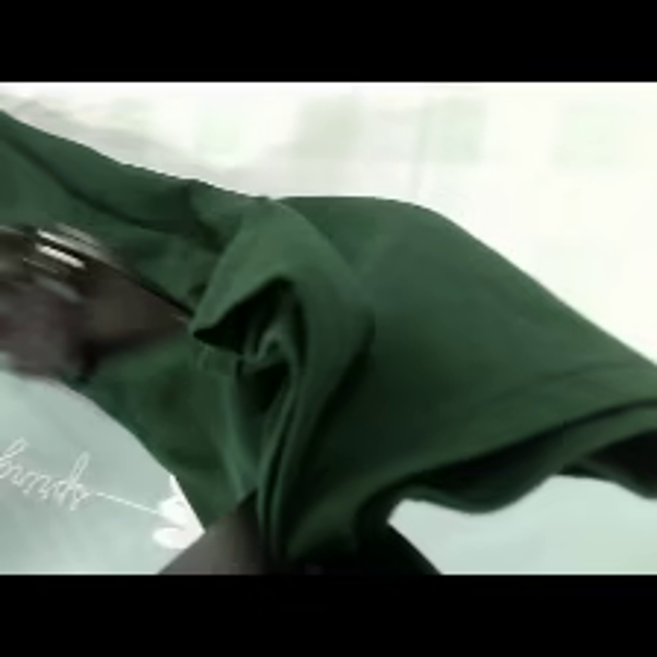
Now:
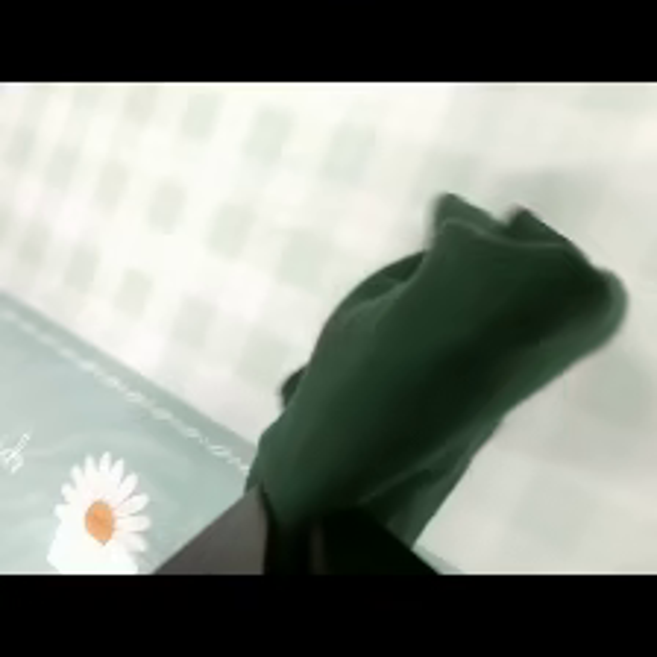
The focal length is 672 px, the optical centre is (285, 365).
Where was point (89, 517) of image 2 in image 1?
out of view
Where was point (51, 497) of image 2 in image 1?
out of view
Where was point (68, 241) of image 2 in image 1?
out of view
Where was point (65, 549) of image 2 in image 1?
out of view
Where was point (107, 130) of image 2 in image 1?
out of view
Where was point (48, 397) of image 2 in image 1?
out of view
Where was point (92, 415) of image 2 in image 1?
out of view
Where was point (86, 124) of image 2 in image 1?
out of view
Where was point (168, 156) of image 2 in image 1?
out of view
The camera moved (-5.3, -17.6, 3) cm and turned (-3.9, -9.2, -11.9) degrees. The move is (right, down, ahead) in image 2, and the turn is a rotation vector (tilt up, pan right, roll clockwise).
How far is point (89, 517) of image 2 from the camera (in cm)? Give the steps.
Match in image 1: out of view, so can't triangulate
Depth: about 61.2 cm
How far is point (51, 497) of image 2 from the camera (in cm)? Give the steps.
Match in image 1: out of view, so can't triangulate
Depth: about 64.4 cm
